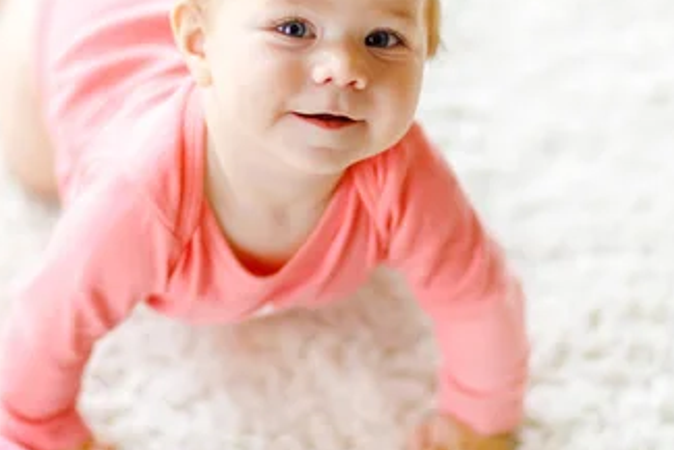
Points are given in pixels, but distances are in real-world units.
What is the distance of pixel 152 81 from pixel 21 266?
10.4 inches

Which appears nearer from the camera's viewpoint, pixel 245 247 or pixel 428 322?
pixel 245 247

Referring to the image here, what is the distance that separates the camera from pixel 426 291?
43.9 inches

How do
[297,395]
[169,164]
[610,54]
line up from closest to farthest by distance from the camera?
[169,164] → [297,395] → [610,54]

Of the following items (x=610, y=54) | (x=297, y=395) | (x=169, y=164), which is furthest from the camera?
(x=610, y=54)

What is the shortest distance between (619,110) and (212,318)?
504mm

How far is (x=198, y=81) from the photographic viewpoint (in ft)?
3.23

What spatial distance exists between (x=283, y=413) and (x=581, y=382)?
27 cm

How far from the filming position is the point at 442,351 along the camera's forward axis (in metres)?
1.17

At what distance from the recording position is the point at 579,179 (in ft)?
4.51

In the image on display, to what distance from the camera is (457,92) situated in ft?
4.70

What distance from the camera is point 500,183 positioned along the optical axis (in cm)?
137

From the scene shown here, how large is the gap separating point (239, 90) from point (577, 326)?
491mm

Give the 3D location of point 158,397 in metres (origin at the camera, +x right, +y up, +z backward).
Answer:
(-0.16, -0.15, -1.21)

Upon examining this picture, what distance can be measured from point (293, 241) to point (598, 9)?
0.59m

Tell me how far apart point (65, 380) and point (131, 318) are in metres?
0.17

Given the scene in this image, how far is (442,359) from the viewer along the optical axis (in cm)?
121

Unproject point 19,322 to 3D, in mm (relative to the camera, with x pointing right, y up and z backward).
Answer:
(-247, -76, -1078)

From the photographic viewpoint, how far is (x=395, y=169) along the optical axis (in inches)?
40.7

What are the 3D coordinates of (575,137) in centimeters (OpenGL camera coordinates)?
(24, 9, -140)

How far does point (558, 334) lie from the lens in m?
1.27

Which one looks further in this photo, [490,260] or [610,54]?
[610,54]
